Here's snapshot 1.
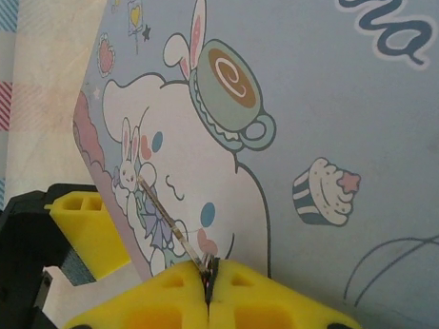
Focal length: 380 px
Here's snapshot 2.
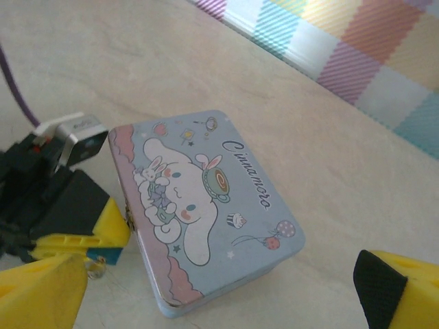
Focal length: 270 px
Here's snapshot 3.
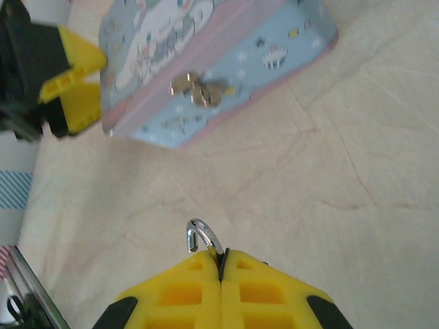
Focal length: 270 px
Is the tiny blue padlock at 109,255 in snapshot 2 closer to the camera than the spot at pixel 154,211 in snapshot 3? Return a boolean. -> True
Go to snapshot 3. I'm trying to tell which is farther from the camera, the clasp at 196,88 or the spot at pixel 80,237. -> spot at pixel 80,237
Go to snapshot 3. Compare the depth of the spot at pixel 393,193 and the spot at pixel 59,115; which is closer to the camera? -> spot at pixel 393,193
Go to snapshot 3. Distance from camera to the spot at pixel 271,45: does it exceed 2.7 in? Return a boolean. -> True
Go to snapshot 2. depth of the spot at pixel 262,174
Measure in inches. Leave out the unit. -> 10.3
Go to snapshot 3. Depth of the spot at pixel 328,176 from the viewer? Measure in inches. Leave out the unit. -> 6.5
